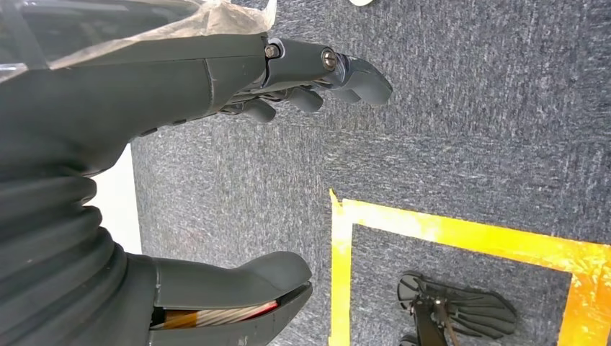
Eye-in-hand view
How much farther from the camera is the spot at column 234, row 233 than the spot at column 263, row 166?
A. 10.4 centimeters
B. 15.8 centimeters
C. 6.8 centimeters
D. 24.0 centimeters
B
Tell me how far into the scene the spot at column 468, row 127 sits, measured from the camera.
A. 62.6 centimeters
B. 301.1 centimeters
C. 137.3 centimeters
A
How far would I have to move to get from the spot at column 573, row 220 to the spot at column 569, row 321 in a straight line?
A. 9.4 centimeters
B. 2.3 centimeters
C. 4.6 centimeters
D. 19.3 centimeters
D
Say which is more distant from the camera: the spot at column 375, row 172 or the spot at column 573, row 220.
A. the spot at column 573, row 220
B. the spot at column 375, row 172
B
